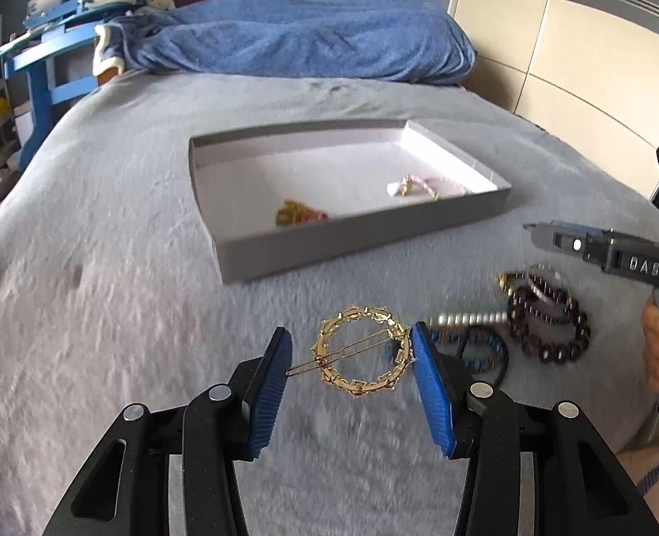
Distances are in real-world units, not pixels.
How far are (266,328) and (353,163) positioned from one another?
23.1 centimetres

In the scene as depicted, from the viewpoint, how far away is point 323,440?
12.6 cm

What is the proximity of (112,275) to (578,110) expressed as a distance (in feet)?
5.362

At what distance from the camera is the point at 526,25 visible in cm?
96.7

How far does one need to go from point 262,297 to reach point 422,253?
4.97 inches

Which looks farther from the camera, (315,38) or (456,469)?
(315,38)

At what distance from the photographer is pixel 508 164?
42.4 centimetres

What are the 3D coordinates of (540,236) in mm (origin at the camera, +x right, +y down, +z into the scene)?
(152, -22, 182)

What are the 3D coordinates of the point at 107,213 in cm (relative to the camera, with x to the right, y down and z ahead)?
(-21.1, -4.8, 23.0)

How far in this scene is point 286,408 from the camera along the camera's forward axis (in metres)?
0.137

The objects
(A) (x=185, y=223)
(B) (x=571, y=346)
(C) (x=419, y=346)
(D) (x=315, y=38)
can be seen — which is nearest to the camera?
(C) (x=419, y=346)

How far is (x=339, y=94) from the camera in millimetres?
601

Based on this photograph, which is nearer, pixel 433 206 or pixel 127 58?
pixel 433 206

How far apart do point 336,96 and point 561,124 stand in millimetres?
1213

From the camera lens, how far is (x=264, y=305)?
0.182 m

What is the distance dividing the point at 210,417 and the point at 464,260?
22.0cm

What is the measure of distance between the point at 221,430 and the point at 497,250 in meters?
0.260

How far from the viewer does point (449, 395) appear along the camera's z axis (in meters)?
0.071

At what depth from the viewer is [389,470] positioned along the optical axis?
116 mm

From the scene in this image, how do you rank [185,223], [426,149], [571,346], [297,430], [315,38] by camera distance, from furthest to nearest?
[315,38]
[426,149]
[185,223]
[571,346]
[297,430]

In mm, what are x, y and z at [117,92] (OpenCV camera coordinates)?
(-512, -403, 500)

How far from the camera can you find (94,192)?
24.9 centimetres

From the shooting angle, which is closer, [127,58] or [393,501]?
[393,501]
